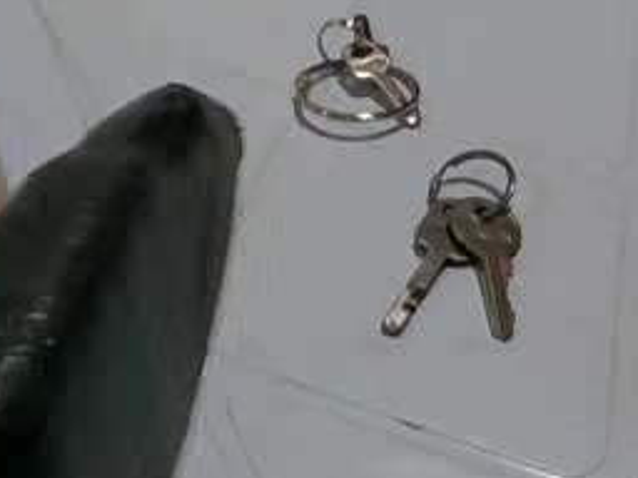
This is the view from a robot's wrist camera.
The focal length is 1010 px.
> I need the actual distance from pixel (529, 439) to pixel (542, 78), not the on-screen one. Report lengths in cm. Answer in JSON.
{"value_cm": 14.5}
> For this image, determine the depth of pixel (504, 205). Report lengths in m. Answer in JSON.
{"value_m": 0.283}
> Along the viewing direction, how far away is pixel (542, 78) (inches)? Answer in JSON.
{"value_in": 13.1}
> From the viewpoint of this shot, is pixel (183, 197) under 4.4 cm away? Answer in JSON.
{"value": false}
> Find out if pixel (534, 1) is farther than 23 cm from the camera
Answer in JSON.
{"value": true}
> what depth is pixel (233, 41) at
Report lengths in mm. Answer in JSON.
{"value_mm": 356}
